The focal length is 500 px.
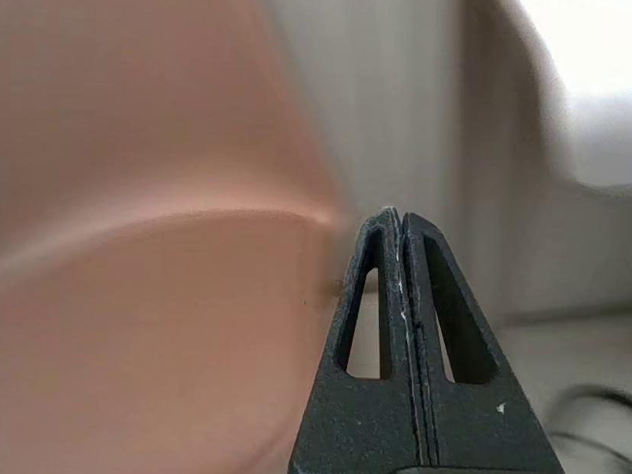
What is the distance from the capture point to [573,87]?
0.746 ft

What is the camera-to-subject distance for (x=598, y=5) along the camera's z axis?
0.256m

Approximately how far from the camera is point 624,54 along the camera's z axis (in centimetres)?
22.7

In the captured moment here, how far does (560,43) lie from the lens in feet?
0.785

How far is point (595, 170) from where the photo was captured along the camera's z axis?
0.821ft

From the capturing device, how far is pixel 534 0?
272 millimetres
